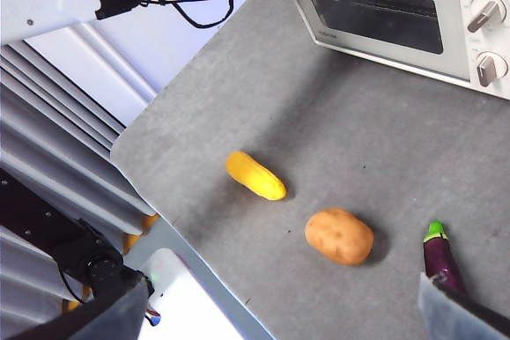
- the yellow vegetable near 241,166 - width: 1.6 in
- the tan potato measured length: 3.3 in
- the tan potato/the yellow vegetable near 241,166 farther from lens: the yellow vegetable
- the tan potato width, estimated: 2.3 in
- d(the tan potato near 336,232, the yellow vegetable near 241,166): 8.6 in
